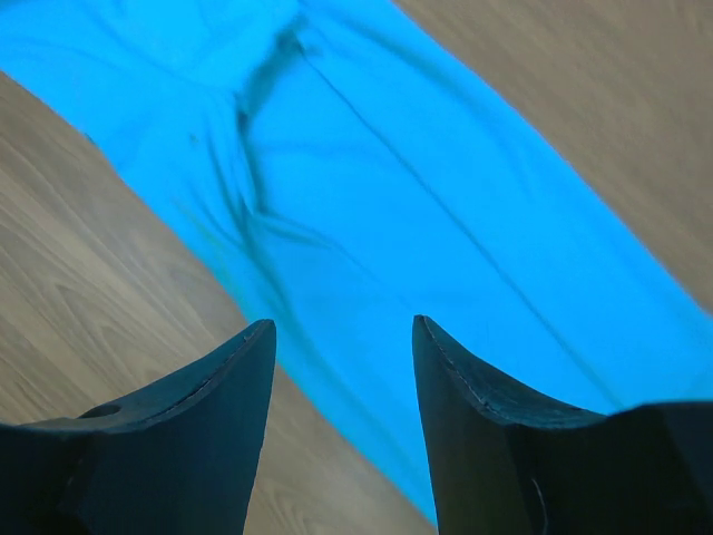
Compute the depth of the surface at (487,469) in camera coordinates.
6.5 centimetres

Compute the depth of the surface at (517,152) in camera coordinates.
30.0 centimetres

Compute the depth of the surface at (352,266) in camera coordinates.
30.6 centimetres

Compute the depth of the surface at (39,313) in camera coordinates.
31.6 centimetres

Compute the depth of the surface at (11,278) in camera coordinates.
31.8 centimetres

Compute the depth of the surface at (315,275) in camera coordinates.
30.6 centimetres

